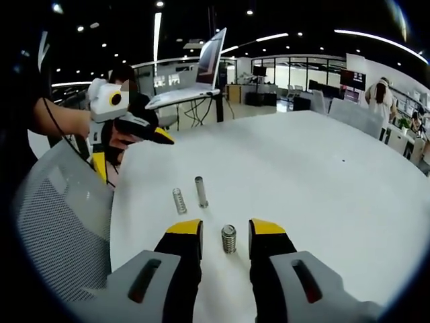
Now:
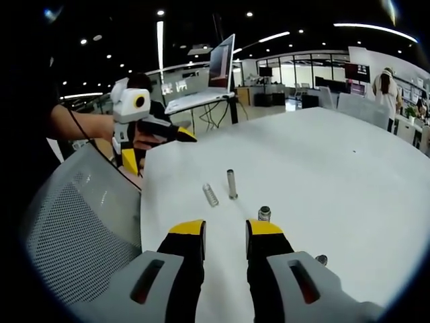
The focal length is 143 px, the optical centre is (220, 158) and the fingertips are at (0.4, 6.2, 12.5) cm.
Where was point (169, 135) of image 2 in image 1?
[146, 136]
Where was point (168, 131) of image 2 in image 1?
[145, 131]
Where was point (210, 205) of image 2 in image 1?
[178, 212]
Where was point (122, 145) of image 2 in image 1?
[94, 147]
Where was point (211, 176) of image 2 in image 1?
[185, 180]
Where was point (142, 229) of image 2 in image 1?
[112, 228]
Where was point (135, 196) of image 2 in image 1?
[109, 194]
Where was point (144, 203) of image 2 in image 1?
[116, 202]
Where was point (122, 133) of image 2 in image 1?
[96, 134]
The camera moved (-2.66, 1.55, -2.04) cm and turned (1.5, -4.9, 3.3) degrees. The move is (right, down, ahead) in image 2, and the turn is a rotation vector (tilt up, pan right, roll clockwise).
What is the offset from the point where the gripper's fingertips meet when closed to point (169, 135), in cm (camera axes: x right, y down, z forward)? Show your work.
In image 1: (146, 136)
Lens distortion: too large to triangulate
Depth by eye ≈ 26.8 cm
Right of the camera ≈ -10.2 cm
Down from the camera ≈ -4.6 cm
Offset = (right, down, depth) - fingertips = (-10.2, -4.6, 26.8) - (0.4, 6.2, 12.5) = (-10.6, -10.8, 14.3) cm
If I closed now, would that point be between the fingertips? no
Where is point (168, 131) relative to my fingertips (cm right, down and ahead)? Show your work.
In image 1: (145, 131)
Lens distortion: too large to triangulate
Depth by eye ≈ 26.4 cm
Right of the camera ≈ -10.4 cm
Down from the camera ≈ -5.4 cm
Offset = (right, down, depth) - fingertips = (-10.4, -5.4, 26.4) - (0.4, 6.2, 12.5) = (-10.8, -11.6, 13.9) cm
If I closed now, would that point be between the fingertips? no
